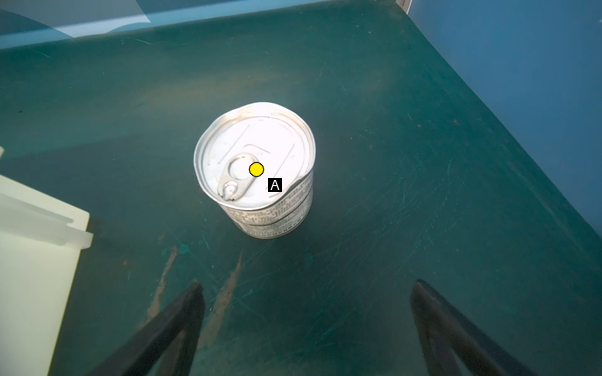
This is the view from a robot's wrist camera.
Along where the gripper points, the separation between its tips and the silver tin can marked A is 6.0cm.
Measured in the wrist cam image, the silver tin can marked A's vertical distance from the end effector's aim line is 3.1cm up.
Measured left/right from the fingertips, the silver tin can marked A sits 2.7cm to the left.
